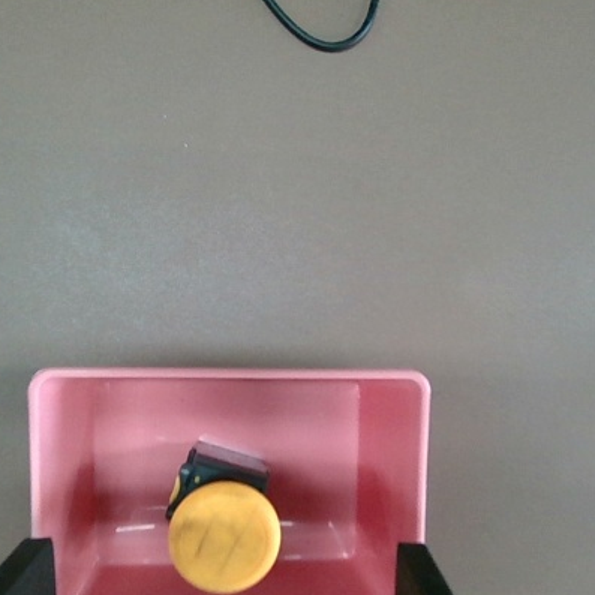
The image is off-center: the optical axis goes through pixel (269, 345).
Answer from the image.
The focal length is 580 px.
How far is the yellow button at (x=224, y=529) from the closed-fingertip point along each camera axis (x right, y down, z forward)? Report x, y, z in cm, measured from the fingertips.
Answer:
(-0.4, 0.3, 3.3)
